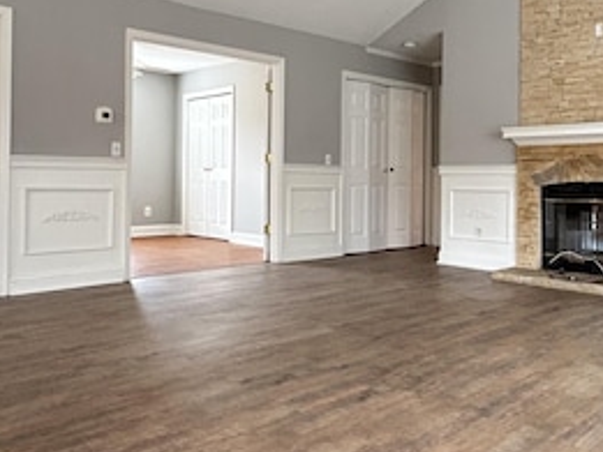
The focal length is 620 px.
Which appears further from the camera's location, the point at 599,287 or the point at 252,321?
the point at 599,287

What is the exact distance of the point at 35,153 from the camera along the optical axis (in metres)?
5.10

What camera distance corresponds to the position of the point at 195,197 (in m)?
9.70

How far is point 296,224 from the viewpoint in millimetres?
6864

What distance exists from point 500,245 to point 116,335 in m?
3.78

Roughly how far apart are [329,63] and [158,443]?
5.45 meters

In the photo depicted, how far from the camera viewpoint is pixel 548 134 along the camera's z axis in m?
5.28

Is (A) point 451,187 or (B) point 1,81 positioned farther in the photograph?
(A) point 451,187

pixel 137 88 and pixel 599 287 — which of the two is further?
pixel 137 88

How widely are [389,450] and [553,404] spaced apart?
2.63 ft

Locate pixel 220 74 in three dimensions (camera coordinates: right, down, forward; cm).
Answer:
(-110, -221, 896)

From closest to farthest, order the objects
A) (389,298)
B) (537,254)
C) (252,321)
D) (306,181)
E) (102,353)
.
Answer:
(102,353) < (252,321) < (389,298) < (537,254) < (306,181)

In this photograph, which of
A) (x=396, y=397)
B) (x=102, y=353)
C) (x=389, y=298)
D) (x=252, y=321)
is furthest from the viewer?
(x=389, y=298)

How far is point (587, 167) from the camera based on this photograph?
5185mm

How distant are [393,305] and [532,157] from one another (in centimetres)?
222

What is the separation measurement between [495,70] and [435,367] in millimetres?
3934

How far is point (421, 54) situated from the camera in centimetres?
776

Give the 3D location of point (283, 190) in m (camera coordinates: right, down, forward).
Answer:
(-0.15, -0.41, 6.69)

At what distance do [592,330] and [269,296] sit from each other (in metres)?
2.32

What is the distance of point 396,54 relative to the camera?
7608mm

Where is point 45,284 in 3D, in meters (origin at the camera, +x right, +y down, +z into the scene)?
(-1.97, 0.43, 5.21)

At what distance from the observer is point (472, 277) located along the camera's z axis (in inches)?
223

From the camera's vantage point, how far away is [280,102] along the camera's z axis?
658 centimetres
